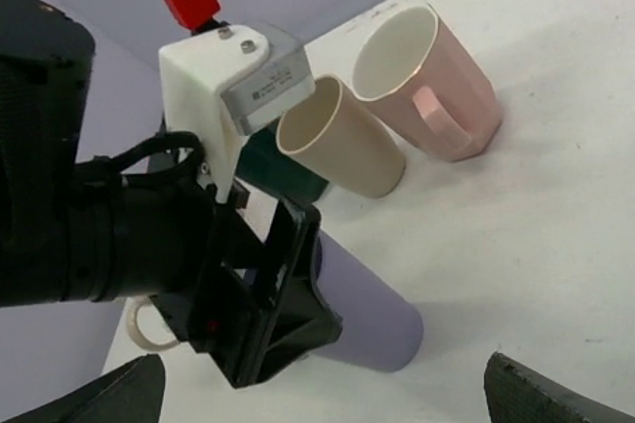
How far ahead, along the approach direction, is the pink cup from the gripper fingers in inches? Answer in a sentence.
Along where the gripper points, the separation between its tips and the pink cup is 10.7 in.
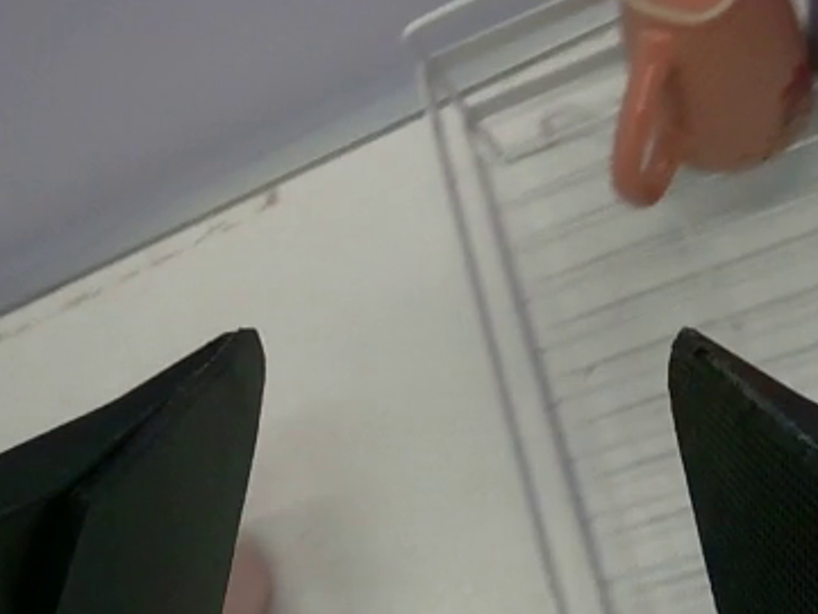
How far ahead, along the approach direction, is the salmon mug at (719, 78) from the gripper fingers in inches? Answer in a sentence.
Along where the gripper points, the separation between its tips and the salmon mug at (719, 78) is 7.6 in.
